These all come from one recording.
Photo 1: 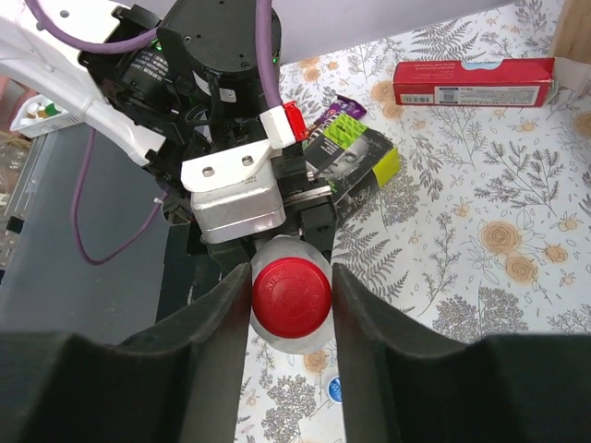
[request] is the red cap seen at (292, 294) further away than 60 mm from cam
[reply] Yes.
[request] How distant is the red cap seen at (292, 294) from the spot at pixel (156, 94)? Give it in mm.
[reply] 216
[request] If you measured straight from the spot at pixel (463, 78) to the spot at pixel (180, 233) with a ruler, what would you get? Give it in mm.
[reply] 460
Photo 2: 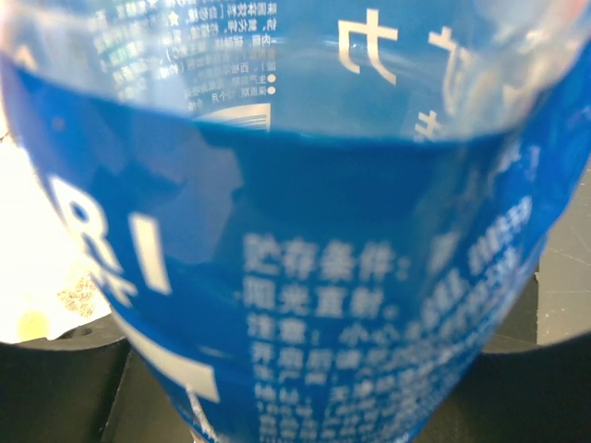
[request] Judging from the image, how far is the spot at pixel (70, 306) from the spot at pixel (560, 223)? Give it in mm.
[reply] 511
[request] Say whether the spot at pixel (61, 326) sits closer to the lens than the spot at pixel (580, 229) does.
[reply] Yes.
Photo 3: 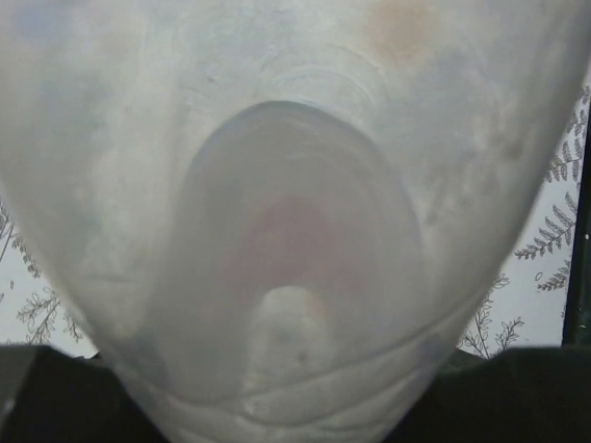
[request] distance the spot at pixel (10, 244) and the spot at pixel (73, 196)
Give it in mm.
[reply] 44
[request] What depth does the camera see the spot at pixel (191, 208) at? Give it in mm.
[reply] 208
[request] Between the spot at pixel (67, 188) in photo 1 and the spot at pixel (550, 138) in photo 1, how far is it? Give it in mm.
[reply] 832
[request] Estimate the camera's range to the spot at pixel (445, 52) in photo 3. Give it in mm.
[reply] 231
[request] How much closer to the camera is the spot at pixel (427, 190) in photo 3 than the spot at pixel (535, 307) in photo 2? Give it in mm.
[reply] 150
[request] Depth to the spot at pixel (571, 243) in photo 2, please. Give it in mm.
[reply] 394
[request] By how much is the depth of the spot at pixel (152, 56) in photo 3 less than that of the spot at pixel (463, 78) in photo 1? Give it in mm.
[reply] 225
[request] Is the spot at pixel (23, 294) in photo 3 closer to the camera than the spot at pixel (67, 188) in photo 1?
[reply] Yes.
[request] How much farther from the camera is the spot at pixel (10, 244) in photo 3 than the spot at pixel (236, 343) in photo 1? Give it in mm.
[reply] 116
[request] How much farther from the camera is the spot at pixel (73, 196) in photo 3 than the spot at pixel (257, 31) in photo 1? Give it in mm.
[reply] 61
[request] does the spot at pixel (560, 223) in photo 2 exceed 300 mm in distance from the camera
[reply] Yes.
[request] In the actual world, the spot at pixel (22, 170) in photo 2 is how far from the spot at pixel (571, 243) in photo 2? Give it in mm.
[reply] 578
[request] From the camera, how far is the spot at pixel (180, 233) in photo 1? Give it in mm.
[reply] 578
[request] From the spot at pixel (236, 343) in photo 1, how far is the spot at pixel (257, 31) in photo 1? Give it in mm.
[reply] 134
